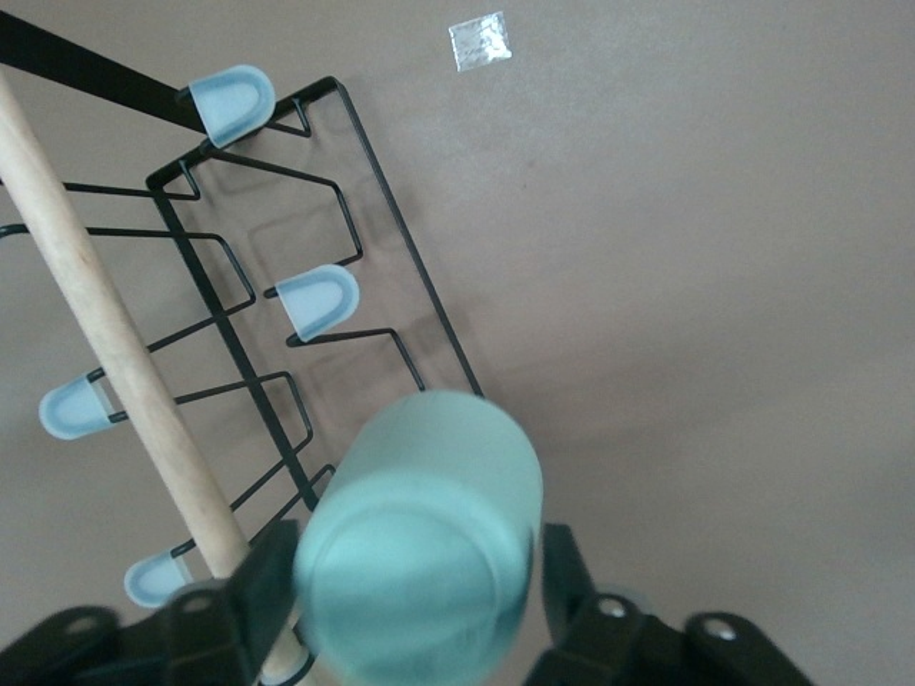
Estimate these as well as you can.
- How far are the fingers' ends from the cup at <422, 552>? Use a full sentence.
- The cup at <422, 552> lies roughly 3.4cm from the fingertips.
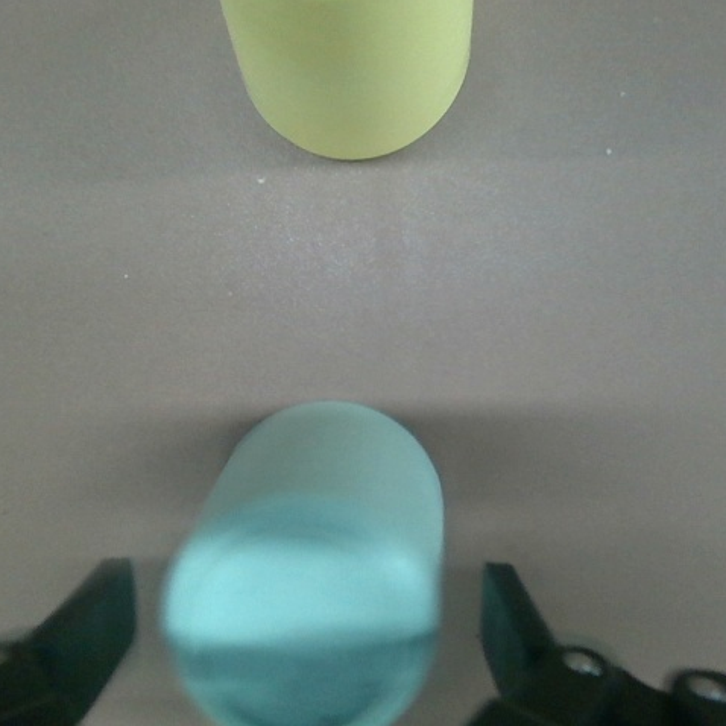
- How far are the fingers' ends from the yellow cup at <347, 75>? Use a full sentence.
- The yellow cup at <347, 75> lies roughly 13.3cm from the fingertips.
